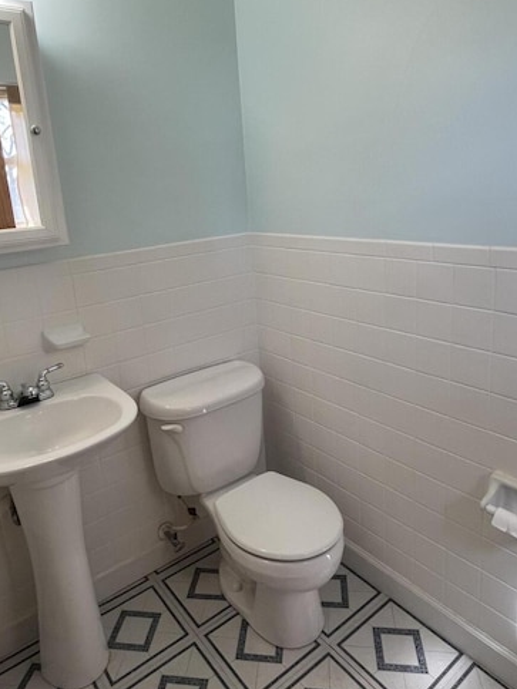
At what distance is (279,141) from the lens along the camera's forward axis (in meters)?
1.62

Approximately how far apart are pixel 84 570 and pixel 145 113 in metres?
1.40

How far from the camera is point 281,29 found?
58.5 inches

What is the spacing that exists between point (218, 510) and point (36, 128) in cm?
124

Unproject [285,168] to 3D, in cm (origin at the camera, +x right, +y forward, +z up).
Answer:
(9, 163, 61)

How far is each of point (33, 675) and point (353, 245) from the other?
5.35 feet

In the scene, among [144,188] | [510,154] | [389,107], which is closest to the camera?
[510,154]

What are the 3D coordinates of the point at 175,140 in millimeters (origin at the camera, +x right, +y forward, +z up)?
(-280, 1592, 698)

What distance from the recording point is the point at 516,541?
1.33 metres

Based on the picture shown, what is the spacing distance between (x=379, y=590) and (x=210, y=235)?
1370 mm

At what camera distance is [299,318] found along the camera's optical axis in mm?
1762

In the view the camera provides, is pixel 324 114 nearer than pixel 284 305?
Yes

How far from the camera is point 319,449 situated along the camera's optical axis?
1.85 m

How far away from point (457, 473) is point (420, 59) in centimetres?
110

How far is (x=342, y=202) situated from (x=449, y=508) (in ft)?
3.10

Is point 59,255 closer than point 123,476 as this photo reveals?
Yes

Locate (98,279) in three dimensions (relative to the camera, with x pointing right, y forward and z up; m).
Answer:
(-0.51, 1.53, 0.22)

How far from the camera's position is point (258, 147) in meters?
1.70

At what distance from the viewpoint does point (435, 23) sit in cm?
113

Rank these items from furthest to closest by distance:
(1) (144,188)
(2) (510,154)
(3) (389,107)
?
1. (1) (144,188)
2. (3) (389,107)
3. (2) (510,154)

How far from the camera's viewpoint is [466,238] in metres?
1.22

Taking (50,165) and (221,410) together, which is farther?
(221,410)

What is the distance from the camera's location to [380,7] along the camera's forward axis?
1.22m
